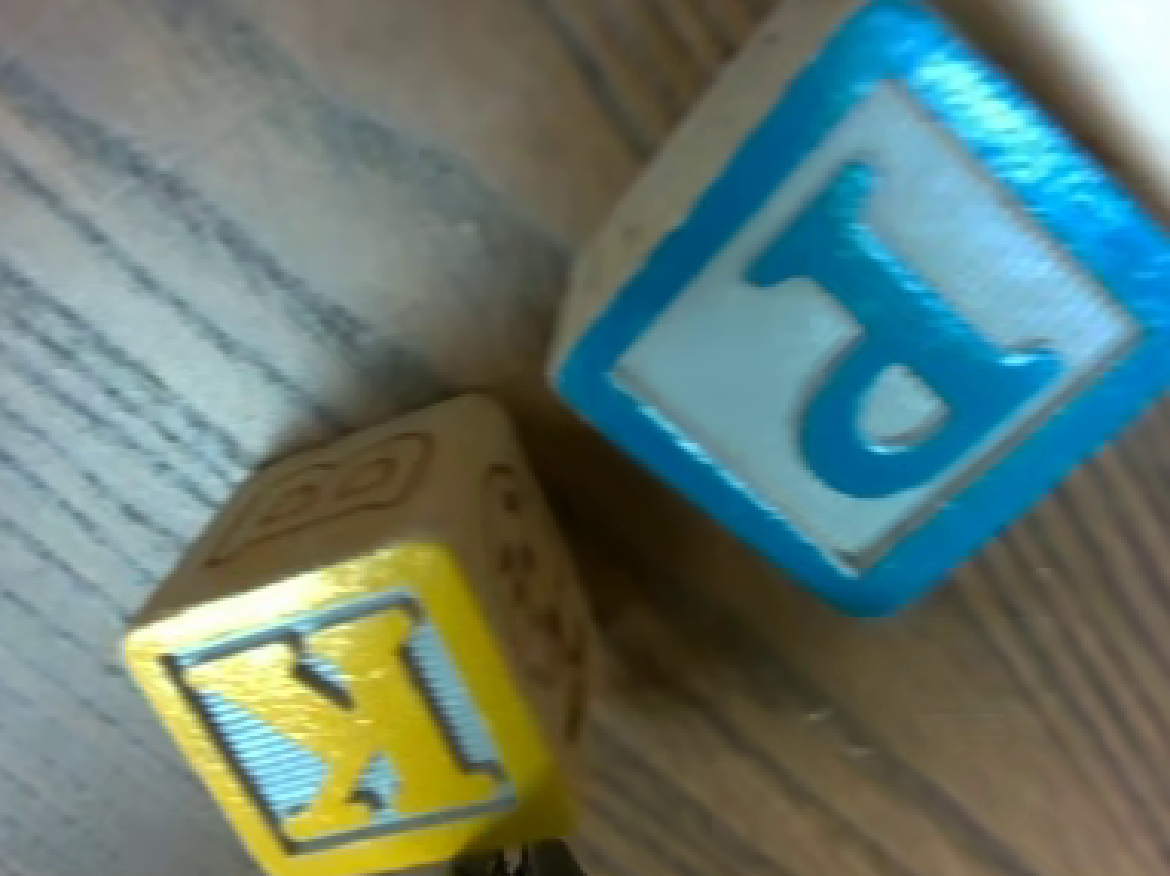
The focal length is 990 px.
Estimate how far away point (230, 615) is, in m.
0.076
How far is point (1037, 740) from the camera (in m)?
0.108
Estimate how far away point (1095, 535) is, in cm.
9.6
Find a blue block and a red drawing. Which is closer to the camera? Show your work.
Blue block: at (887, 306), depth ~ 5.9 cm
Red drawing: at (328, 486), depth ~ 9.0 cm
Comparison: 5.9 < 9.0
Answer: blue block
